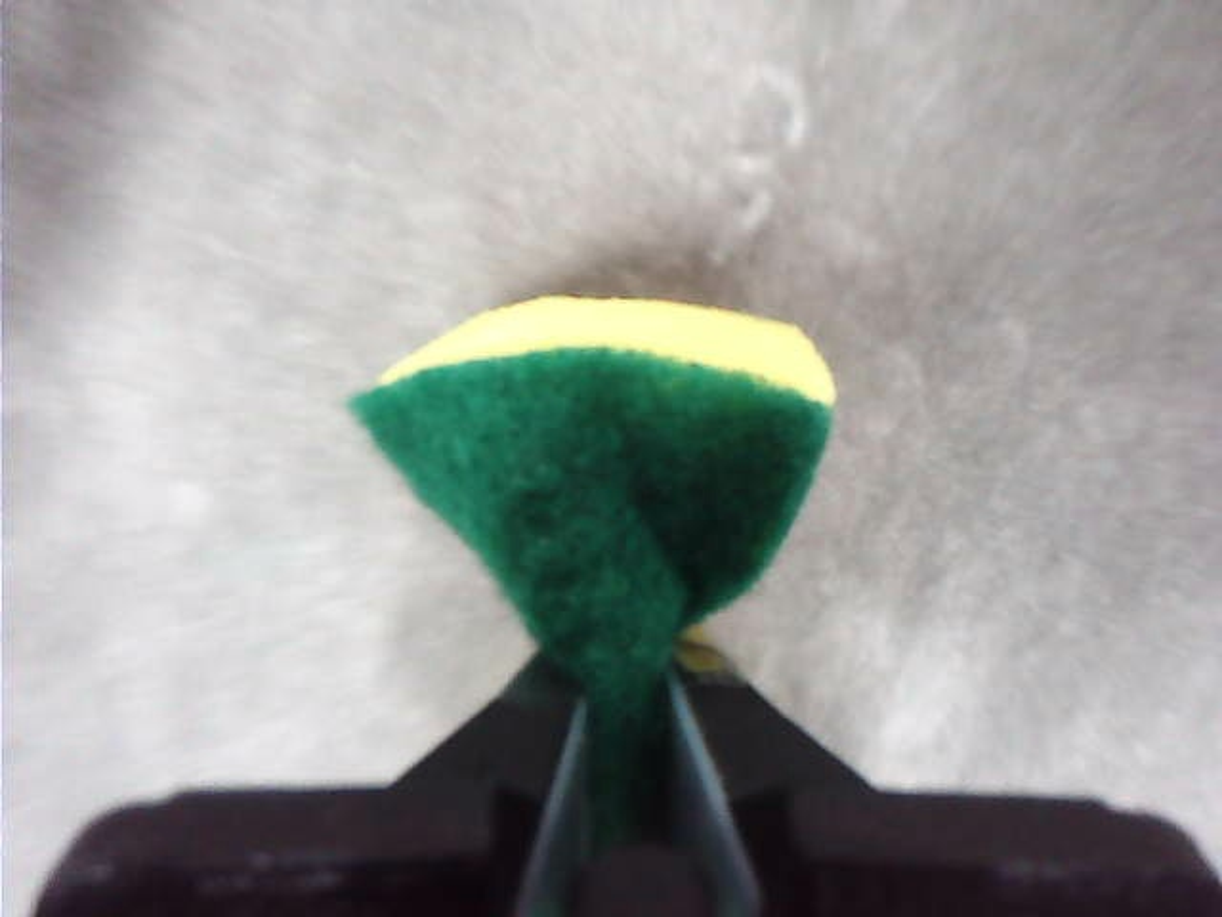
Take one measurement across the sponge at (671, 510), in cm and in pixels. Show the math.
True span ≈ 4.6 cm
Edges: (512, 602), (829, 420)
Span in the image = √((829 - 512)² + (602 - 420)²) = 366 px
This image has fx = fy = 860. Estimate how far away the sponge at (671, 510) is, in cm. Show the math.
Distance = focal length × true span / span in the image = 860 × 4.6 / 366 = 10.8 cm
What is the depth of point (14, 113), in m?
0.141
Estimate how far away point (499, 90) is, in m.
0.131
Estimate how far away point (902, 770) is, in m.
0.146
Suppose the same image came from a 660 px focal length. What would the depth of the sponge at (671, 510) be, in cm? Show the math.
Distance = focal length × true span / span in the image = 660 × 4.6 / 366 = 8.3 cm
